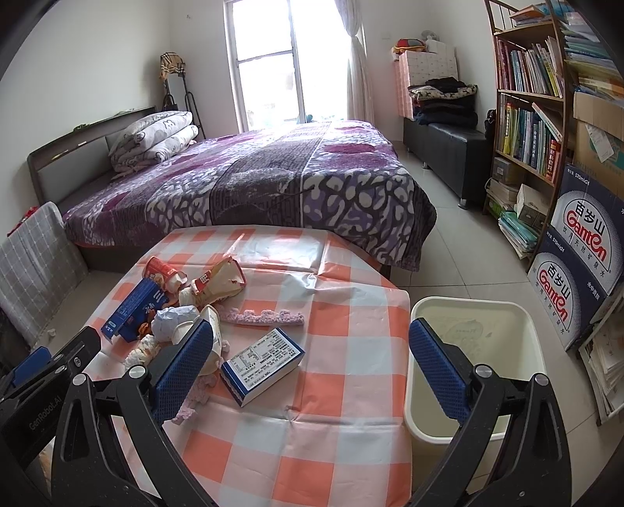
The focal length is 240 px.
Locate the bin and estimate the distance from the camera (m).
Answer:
(507, 312), 0.296 m

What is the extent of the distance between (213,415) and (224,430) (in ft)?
0.082

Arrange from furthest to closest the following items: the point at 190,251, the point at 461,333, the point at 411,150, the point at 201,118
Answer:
the point at 201,118, the point at 411,150, the point at 190,251, the point at 461,333

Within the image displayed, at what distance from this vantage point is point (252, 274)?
1.360ft

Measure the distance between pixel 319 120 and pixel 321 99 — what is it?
0.253 m

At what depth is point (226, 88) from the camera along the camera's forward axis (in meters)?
2.094

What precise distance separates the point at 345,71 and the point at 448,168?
1580 millimetres

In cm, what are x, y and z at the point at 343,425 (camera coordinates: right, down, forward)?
(3.3, 18.2, 20.9)

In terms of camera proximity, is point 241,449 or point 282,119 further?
point 282,119

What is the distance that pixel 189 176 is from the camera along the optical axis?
75.0 cm

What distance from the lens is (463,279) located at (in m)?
0.707

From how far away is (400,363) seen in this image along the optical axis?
0.855 ft

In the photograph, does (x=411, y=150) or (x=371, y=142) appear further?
(x=411, y=150)

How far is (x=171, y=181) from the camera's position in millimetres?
749

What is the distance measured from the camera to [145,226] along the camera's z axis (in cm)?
68.5

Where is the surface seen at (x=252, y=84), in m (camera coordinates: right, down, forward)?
(-0.666, -1.910, 2.135)

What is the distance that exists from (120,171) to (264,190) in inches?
67.40

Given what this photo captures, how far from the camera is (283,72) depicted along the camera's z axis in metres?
2.032
